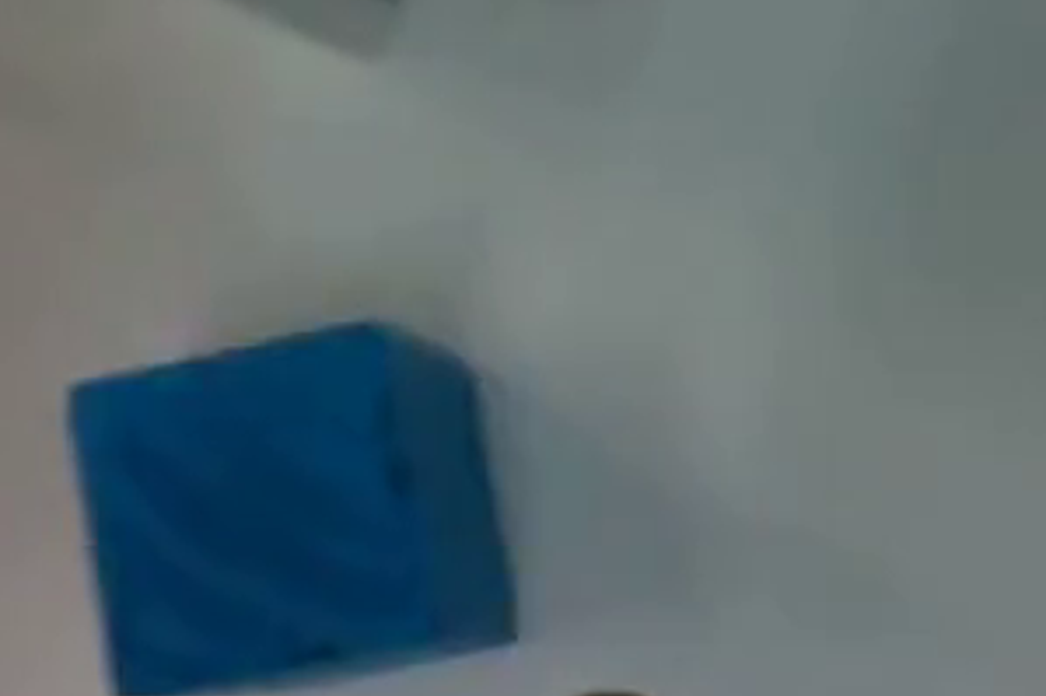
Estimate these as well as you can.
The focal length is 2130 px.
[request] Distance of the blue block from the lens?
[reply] around 12.5 inches
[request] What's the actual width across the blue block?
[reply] around 2.5 inches
